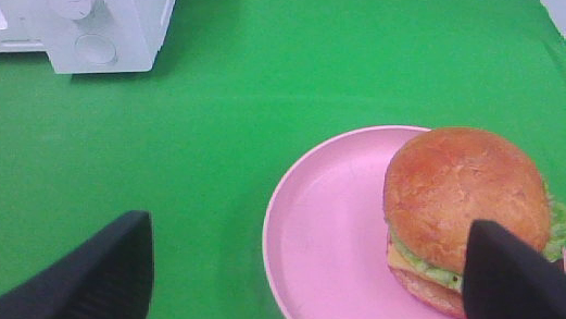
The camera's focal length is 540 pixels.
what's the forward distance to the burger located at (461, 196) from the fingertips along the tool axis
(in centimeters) 18 cm
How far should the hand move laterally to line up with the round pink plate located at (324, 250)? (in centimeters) right: 1 cm
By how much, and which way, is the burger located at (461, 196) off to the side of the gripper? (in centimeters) right: 9 cm
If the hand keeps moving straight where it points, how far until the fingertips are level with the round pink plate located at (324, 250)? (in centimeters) 23 cm
